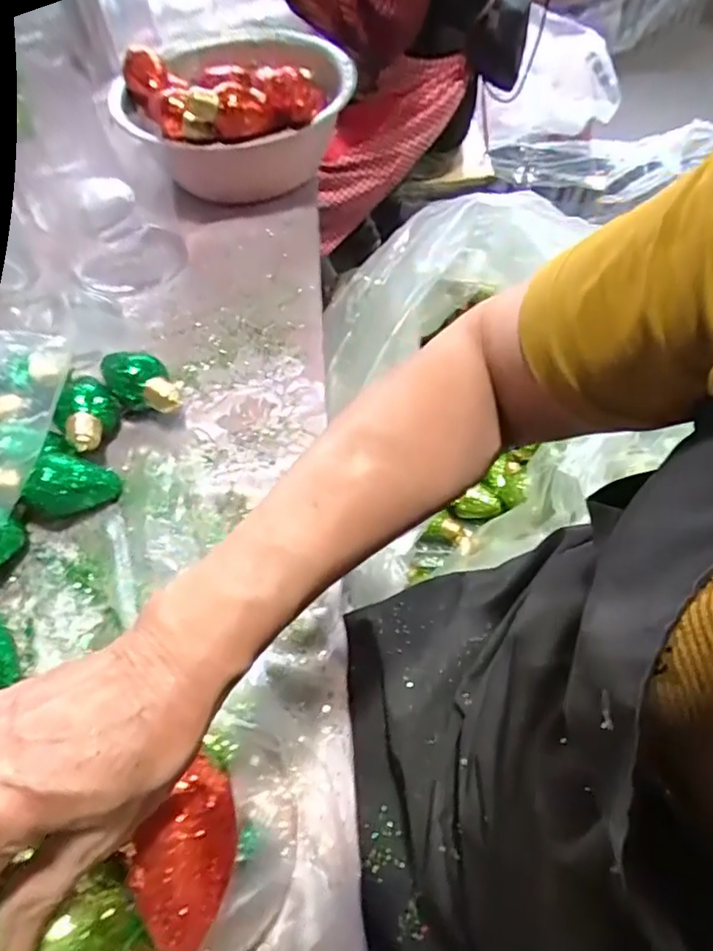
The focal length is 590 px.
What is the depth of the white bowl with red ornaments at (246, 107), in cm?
72.2
